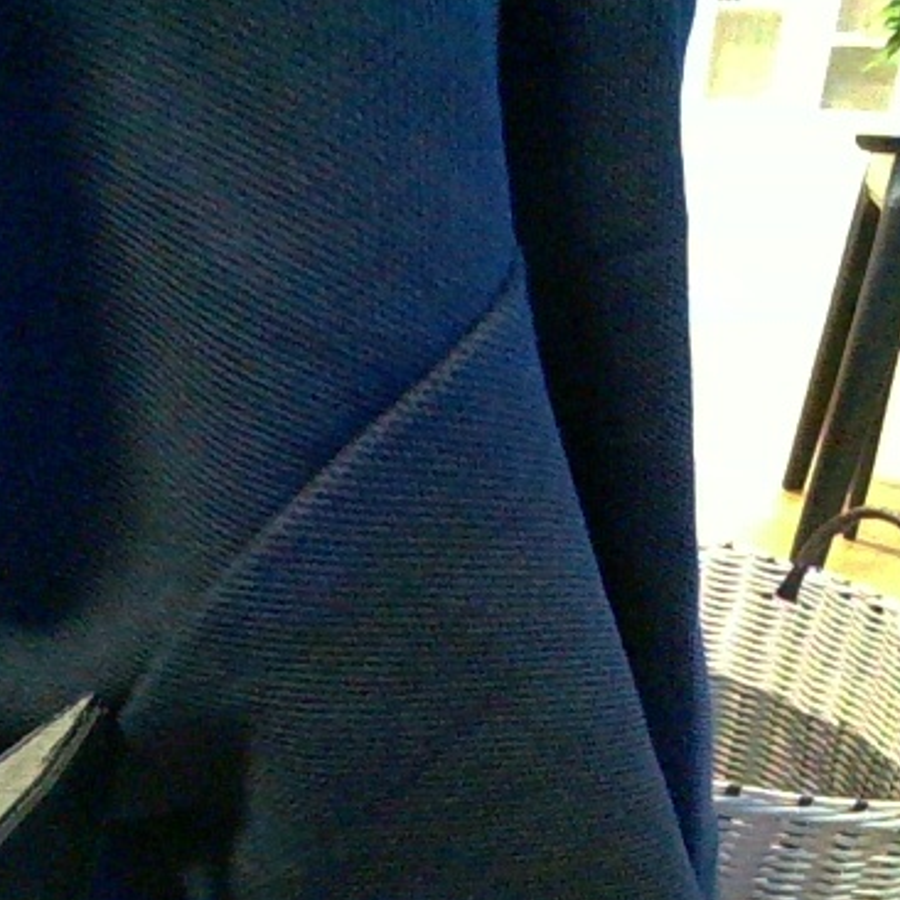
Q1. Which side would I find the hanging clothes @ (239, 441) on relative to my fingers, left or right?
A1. left

